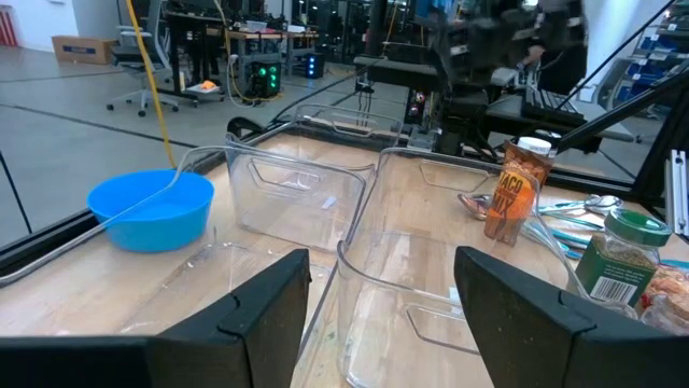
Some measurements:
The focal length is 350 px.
* **depth at the spot at (142, 164) (millimeters):** 2219
* **estimated depth of the spot at (537, 22) (millimeters):** 455
* **the spot at (654, 163) depth (from camera) (millimeters):** 591
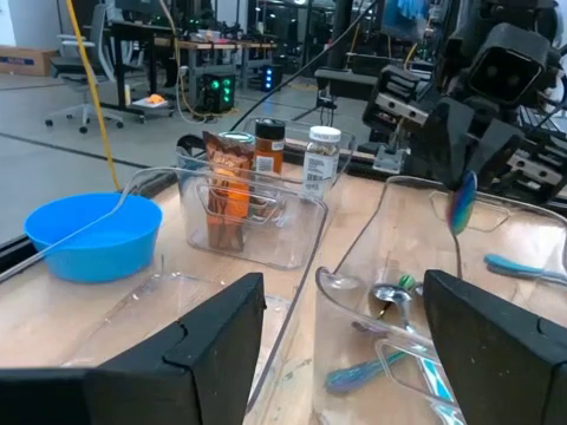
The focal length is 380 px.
* **depth at the spot at (176, 326) (millimeters):** 73
* **estimated depth of the spot at (100, 272) (millimeters):** 356
* **the spot at (53, 86) depth (from camera) (millimeters):** 4350
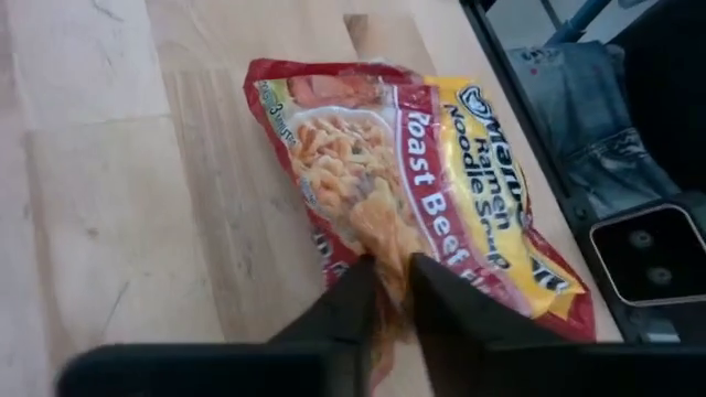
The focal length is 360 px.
* **depth at the spot at (605, 199) (millimeters):** 517
* **estimated depth of the spot at (128, 169) (millimeters):** 125
* **the spot at (438, 325) depth (from camera) (millimeters):** 77
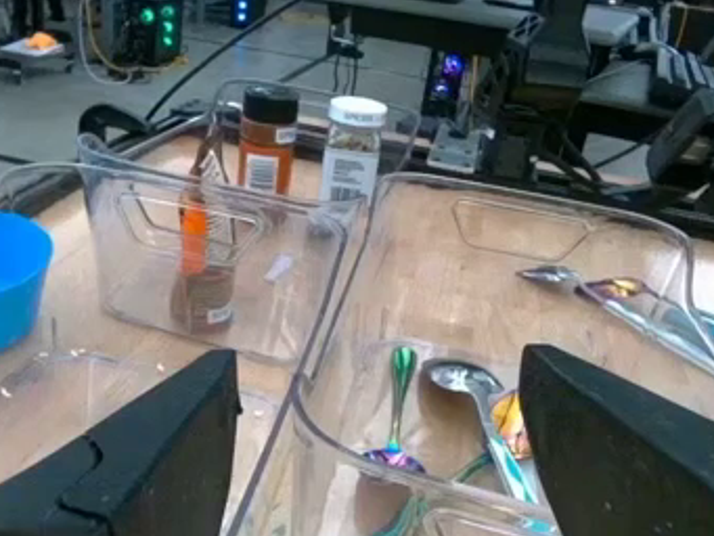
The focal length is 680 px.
* **depth at the spot at (426, 137) (millimeters):** 830
* **estimated depth of the spot at (407, 82) (millimeters):** 2521
* **the spot at (91, 93) depth (from camera) (millimeters):** 3328
